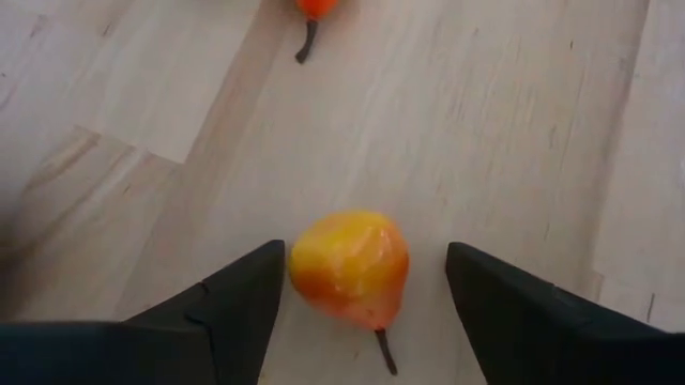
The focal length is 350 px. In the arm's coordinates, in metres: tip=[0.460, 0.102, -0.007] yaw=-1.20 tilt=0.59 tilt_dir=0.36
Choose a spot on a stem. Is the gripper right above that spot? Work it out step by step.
Stem: at (381, 336)
Spot straight below the gripper: (373, 254)
Gap right in the picture ≈ 0.002 m
Gap up in the picture ≈ -0.024 m
Picture right, in the arm's axes = (cos(yaw), sin(yaw)) = (cos(-1.20), sin(-1.20)) = (0.362, -0.932)
Picture up, in the arm's axes = (-sin(yaw), cos(yaw)) = (0.932, 0.362)
Move = gap right · picture right + gap up · picture up = 0.002 · (0.362, -0.932) + (-0.024) · (0.932, 0.362) = (-0.022, -0.011) m
Target = tip + move = (0.460, 0.102) + (-0.022, -0.011) = (0.438, 0.091) m
Length of the move = √((-0.022)² + (-0.011)²) = 0.025 m
Lined up (within 0.02 m)? 0.025 ≥ 0.02, so no
